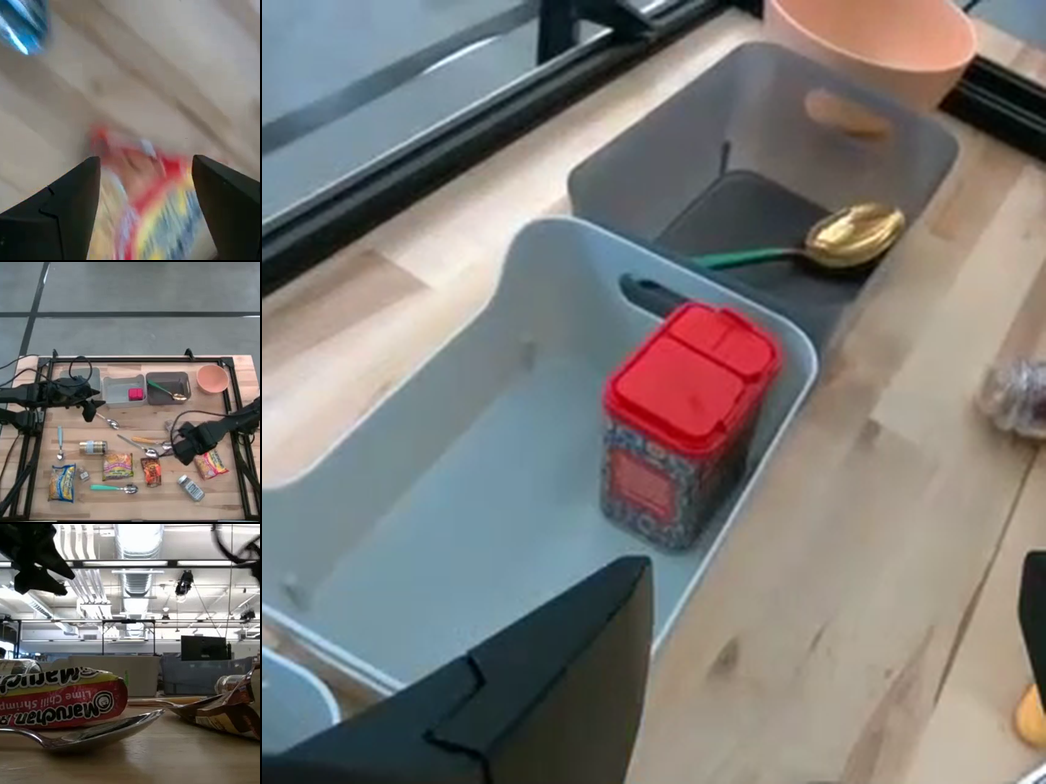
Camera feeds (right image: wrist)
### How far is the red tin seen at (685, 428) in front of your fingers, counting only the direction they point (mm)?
Roughly 167 millimeters

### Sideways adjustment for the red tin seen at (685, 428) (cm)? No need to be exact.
Left by 4 centimeters

